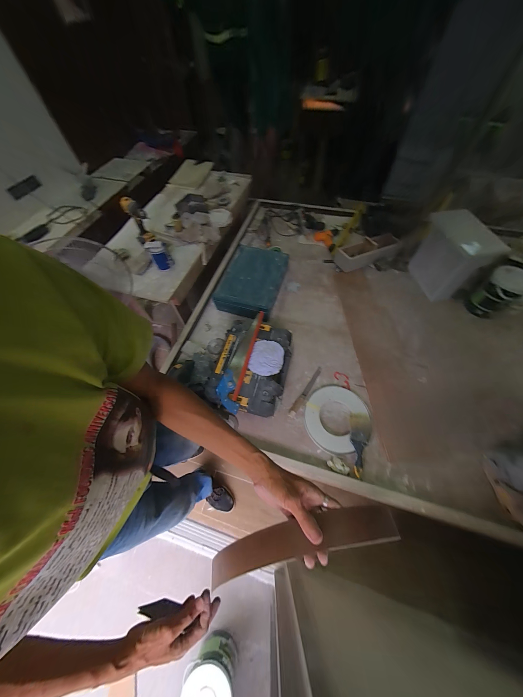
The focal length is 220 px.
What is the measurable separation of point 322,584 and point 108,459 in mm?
1145

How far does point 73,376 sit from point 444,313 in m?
1.671

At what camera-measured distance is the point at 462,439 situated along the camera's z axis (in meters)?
0.953

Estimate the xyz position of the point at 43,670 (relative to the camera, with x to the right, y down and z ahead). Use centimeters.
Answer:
(-29.7, 44.0, 30.3)

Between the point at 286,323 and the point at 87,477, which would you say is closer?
the point at 87,477

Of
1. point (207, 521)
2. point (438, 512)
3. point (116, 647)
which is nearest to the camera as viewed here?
point (116, 647)

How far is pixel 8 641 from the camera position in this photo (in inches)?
7.04

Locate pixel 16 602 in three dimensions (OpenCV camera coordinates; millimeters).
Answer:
(-197, 204, 179)

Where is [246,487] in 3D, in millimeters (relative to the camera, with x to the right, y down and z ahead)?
(-81, 730, 1168)

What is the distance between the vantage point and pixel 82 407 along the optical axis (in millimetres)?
207

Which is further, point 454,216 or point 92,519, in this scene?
point 454,216

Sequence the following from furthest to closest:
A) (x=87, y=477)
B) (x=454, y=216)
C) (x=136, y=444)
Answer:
1. (x=454, y=216)
2. (x=136, y=444)
3. (x=87, y=477)

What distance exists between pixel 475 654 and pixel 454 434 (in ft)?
2.463

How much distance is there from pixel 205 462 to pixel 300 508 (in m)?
1.060

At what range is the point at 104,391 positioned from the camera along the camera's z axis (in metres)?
0.231

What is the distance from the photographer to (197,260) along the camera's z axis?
1.281 m

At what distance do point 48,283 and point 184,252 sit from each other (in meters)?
1.320

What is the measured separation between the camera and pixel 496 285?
1.160m

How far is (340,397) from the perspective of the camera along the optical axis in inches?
39.68

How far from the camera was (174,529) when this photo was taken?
110.9 cm

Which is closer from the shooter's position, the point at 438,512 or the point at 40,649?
the point at 40,649

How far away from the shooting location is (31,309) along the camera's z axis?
0.564 feet

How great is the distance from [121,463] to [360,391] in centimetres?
102.4
